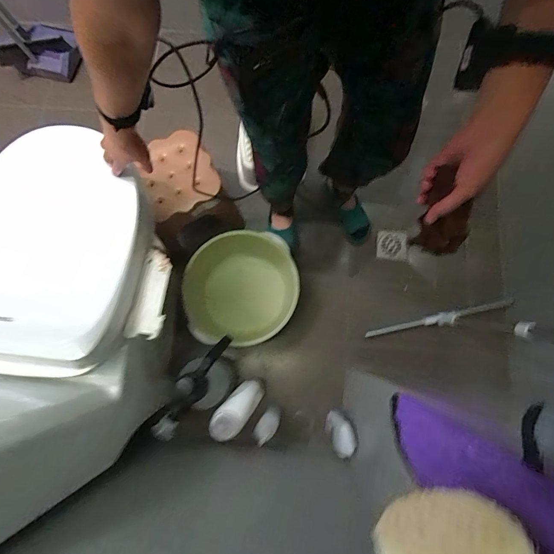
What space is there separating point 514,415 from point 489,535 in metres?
0.860

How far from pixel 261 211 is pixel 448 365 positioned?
30.39 inches

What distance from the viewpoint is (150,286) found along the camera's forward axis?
687 mm

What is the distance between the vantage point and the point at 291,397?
41.17 inches

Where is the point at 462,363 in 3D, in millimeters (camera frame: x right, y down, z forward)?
(535, 249, 964)

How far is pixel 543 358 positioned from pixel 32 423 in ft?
3.542

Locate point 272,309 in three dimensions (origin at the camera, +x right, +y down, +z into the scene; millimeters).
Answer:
(-15, 108, 1100)

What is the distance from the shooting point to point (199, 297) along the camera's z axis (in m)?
1.063

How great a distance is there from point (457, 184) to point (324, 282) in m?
0.754

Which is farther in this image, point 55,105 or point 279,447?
point 55,105

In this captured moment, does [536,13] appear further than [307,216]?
No

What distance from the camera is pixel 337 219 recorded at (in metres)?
1.162

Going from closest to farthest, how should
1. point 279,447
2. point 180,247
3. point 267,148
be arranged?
point 267,148
point 279,447
point 180,247

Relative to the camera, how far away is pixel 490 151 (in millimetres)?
395

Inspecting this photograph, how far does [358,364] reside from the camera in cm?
108.8

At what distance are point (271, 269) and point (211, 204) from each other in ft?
1.022

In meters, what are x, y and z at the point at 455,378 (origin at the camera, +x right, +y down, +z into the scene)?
(0.510, 0.291, 0.955)

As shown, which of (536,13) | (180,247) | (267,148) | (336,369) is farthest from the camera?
(180,247)

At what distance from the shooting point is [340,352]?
1110 mm

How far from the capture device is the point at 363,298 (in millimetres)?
1155

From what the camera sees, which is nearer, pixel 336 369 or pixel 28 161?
pixel 28 161

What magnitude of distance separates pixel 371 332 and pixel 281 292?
0.327 meters

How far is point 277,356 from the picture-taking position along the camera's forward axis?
108.9cm
